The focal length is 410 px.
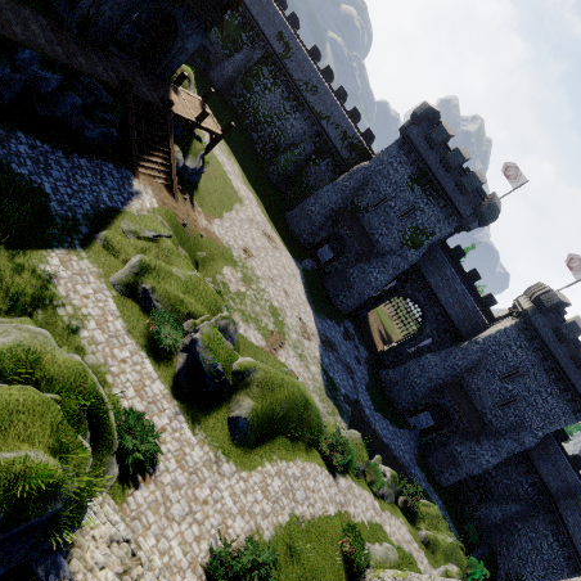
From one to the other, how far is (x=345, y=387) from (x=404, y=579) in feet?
57.2

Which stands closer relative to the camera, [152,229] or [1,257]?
[1,257]

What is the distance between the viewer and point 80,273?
15.3m

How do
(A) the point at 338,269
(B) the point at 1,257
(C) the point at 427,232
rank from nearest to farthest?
(B) the point at 1,257, (C) the point at 427,232, (A) the point at 338,269

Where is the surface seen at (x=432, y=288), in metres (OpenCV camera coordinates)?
(14.30, -0.14, 41.72)

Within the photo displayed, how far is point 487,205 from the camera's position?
35.8 meters

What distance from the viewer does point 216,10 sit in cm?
2321

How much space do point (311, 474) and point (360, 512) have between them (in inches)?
188

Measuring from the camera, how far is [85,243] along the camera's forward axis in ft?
54.0

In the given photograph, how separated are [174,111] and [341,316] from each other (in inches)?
974

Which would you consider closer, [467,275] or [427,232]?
[427,232]

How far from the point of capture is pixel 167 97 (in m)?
25.5

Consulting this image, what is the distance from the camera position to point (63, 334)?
13.2m

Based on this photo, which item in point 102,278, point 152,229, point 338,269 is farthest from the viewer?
point 338,269

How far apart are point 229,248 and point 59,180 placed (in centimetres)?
1386

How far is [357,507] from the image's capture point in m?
20.9

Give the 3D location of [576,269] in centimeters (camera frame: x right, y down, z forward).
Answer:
(2850, -205, 4159)

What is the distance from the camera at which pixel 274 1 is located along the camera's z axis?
50.5 meters

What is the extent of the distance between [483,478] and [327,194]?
32.3m

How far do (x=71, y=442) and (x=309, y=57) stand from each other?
1857 inches

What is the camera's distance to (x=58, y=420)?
818 cm

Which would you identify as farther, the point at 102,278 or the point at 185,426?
the point at 102,278

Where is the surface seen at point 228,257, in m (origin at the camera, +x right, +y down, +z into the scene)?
(-4.42, -2.28, 29.18)
